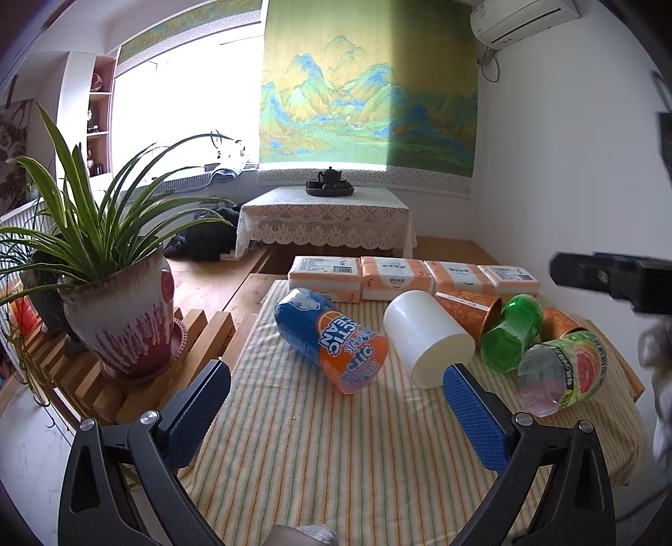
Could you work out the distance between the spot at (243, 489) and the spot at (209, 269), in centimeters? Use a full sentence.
Taking depth into account, the spot at (243, 489) and the spot at (209, 269) are 121.2 cm apart.

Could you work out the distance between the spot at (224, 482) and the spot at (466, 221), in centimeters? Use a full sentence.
Taking depth into account, the spot at (224, 482) and the spot at (466, 221) are 197.4 cm apart.

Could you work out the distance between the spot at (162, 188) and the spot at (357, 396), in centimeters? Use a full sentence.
Taking depth into account, the spot at (162, 188) and the spot at (357, 396) are 212.3 cm apart.

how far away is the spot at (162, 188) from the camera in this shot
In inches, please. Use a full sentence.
The camera is separated from the spot at (162, 188) by 62.2 in.

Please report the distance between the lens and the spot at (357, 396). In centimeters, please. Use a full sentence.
In camera coordinates, the spot at (357, 396) has a depth of 24.3 cm.

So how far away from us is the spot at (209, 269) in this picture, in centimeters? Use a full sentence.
The camera is separated from the spot at (209, 269) by 118.5 cm.

